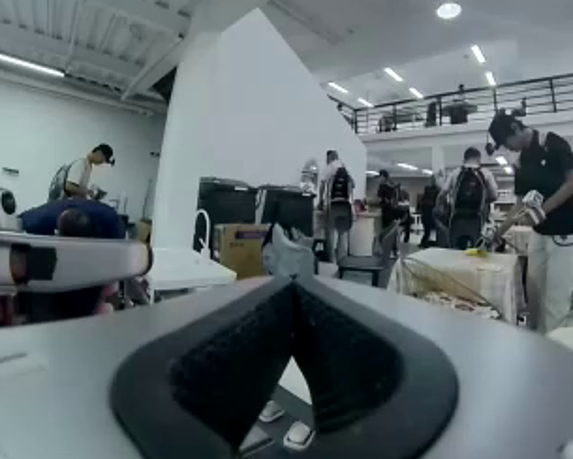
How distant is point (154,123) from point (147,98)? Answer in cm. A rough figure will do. 46 centimeters
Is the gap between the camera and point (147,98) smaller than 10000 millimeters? yes
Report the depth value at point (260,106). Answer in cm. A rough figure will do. 327 centimeters
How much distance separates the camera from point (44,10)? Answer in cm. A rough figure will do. 193 centimeters
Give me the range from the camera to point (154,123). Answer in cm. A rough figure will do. 450 centimeters
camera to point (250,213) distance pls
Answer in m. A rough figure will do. 2.77 meters
